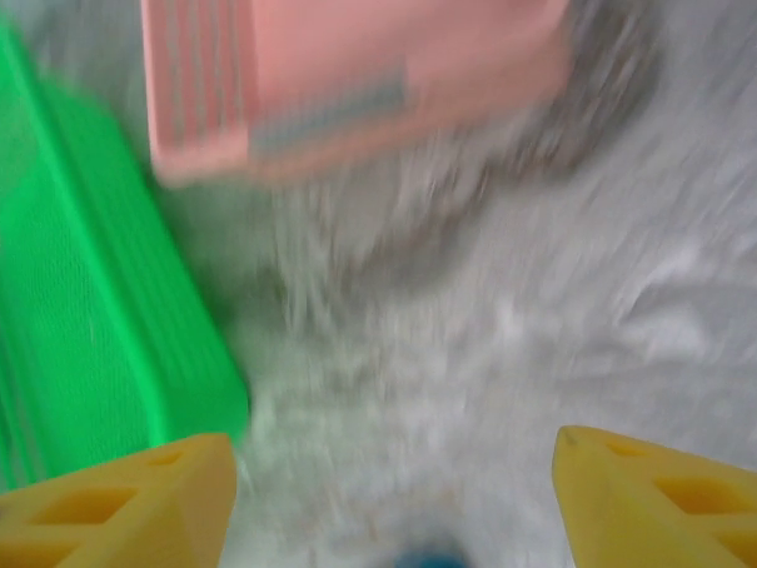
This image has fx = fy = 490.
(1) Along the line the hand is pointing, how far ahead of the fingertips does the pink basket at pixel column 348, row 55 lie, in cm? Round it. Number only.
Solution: 25
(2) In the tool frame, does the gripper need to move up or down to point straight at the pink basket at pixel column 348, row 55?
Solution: up
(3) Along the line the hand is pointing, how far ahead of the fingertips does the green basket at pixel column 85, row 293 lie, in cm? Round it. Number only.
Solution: 28
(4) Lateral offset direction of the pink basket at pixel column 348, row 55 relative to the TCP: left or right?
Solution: left
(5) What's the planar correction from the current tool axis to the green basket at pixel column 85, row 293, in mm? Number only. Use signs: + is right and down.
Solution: -244, 113
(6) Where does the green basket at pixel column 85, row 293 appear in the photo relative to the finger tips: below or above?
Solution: above
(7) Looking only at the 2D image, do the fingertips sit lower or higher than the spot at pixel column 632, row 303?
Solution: lower
